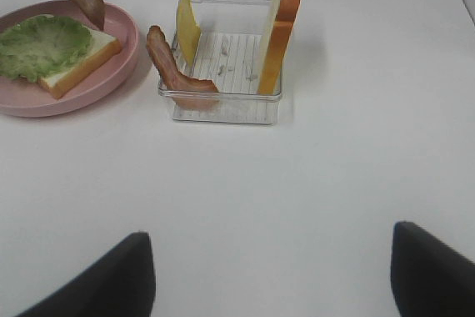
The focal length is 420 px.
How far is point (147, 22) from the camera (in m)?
0.597
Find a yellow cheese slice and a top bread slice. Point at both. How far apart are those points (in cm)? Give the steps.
Yellow cheese slice: at (187, 29), depth ≈ 53.2 cm
Top bread slice: at (106, 45), depth ≈ 52.0 cm
Offset in the image plane ≈ 10.1 cm
Depth offset = 53.2 − 52.0 = 1.2 cm
Straight-line distance = √(offset in the image plane² + depth offset²) = √(10.1² + 1.2²) = 10.2 cm
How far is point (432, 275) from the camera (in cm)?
9.5
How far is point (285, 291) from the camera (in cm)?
35.3
